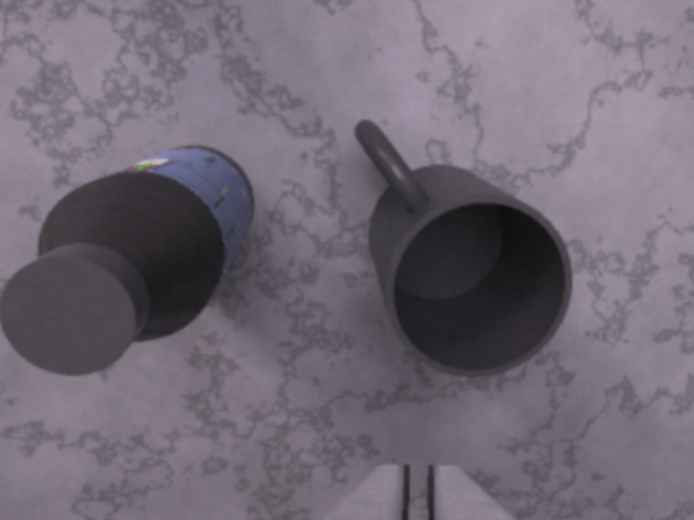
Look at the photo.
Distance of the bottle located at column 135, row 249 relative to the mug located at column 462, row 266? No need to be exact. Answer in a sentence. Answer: Between the mug located at column 462, row 266 and the bottle located at column 135, row 249, the distance is 0.19m.
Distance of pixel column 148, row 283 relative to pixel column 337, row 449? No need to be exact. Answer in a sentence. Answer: Between pixel column 337, row 449 and pixel column 148, row 283, the distance is 0.21m.
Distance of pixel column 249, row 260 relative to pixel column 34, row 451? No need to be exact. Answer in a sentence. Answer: Between pixel column 34, row 451 and pixel column 249, row 260, the distance is 0.15m.
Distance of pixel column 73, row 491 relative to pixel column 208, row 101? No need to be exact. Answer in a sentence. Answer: Between pixel column 208, row 101 and pixel column 73, row 491, the distance is 0.22m.
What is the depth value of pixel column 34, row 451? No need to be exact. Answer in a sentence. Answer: Pixel column 34, row 451 has a depth from the camera of 0.35m.
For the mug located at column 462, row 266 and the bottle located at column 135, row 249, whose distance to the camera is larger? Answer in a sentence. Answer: Seen from the camera, of the mug located at column 462, row 266 and the bottle located at column 135, row 249 the further one is the mug.
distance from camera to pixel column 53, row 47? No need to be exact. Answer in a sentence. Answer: The distance between the camera and pixel column 53, row 47 comes out to 0.30m.
